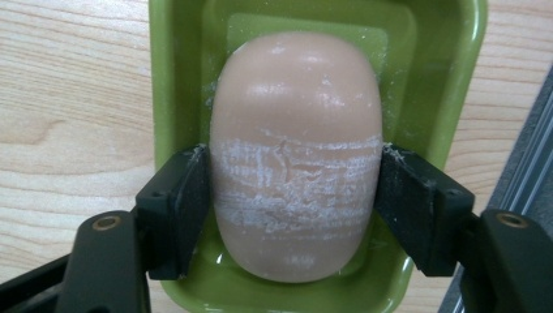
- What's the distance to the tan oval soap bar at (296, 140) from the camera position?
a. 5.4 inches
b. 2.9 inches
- b.
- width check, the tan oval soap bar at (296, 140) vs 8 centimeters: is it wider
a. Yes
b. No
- b.
